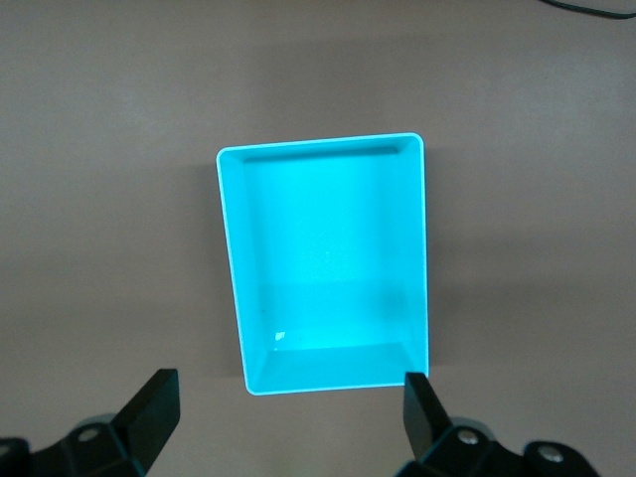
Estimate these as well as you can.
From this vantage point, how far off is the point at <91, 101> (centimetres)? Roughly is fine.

53 centimetres

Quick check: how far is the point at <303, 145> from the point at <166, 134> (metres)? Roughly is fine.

0.21 metres

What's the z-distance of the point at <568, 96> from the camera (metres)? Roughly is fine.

0.52 metres

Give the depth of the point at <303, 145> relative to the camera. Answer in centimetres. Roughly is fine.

46 centimetres

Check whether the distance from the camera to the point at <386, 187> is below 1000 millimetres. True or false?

true

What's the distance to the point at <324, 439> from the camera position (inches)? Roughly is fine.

25 inches

